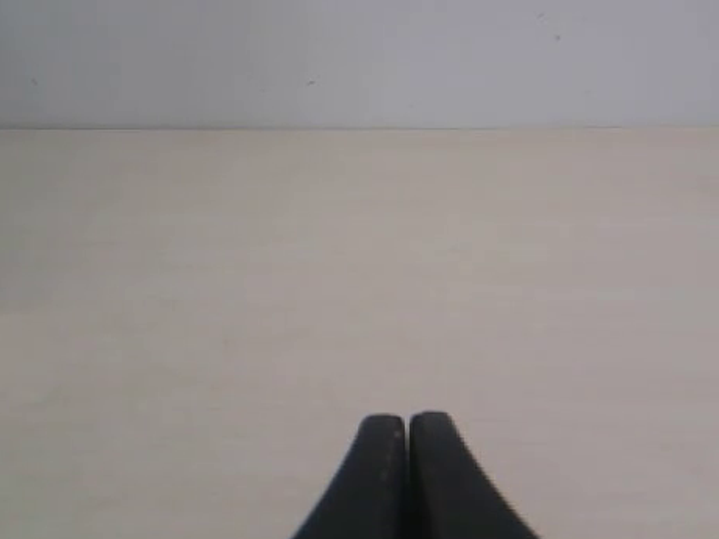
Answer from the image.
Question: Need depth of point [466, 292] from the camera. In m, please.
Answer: 0.464

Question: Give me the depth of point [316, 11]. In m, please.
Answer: 0.627

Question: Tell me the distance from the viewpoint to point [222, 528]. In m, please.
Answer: 0.332

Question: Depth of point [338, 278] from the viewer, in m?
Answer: 0.483

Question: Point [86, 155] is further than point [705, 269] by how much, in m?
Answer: 0.163

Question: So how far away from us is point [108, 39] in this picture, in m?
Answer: 0.656

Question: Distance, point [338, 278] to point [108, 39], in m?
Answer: 0.328

